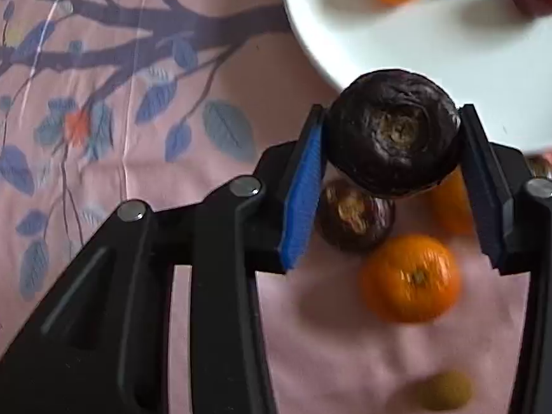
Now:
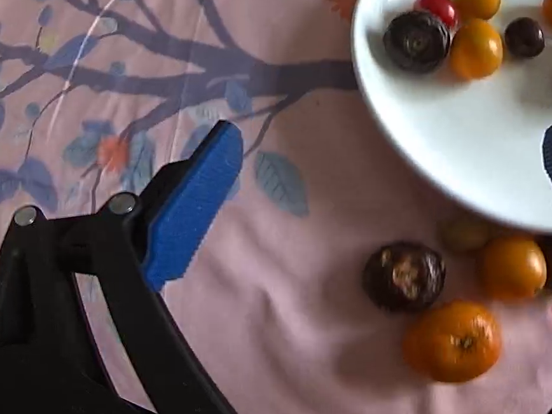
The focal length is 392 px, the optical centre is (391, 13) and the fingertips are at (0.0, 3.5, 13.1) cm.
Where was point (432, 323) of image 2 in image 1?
[381, 258]
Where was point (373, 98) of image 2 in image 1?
[304, 34]
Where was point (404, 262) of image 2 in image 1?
[349, 197]
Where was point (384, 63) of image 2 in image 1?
out of view
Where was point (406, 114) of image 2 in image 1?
[335, 44]
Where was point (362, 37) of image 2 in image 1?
out of view
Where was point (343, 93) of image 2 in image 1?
[281, 35]
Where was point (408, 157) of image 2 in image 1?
[340, 87]
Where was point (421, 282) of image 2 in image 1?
[369, 217]
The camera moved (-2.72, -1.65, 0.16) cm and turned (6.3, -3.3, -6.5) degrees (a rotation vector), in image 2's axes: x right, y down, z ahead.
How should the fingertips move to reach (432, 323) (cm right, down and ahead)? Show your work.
Match in image 1: (381, 258)
Lens distortion: too large to triangulate
Estimated depth ≈ 13.2 cm
Right of the camera ≈ 1.8 cm
Down from the camera ≈ 13.7 cm
Offset = (right, down, depth) − fingertips = (1.8, 13.7, 13.2) − (0.0, 3.5, 13.1) = (1.8, 10.2, 0.1) cm
Is that point where the fingertips would close? no
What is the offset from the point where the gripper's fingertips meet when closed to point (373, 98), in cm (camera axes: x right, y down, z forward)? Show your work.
Match in image 1: (304, 34)
Lens distortion: small
Corrected for the turn = (304, 34) rotated by (-6.3, 3.3, 6.5) degrees = (322, 68)
Shift in x = 322 − 373 = -51 px
Pixels from centre = 322 − 391 = -69 px
Depth = (focal length × move right − pixels from centre × move ahead) ÷ shift = (392 × (-2.72) − (-69) × 0.16) ÷ (-51) = (-1066.24 − (-11.04)) ÷ (-51) = -1055.2 ÷ (-51) = 20.7 cm
Right of the camera = (x − centre x) × depth ÷ focal length = (373 − 391) × 20.7 ÷ 392 = -1.0 cm
Down from the camera = (y − centre y) × depth ÷ focal length = (98 − 13) × 20.7 ÷ 392 = 4.5 cm
Offset = (right, down, depth) − fingertips = (-1.0, 4.5, 20.7) − (0.0, 3.5, 13.1) = (-1.0, 1.0, 7.6) cm
Is that point where the fingertips would close? no
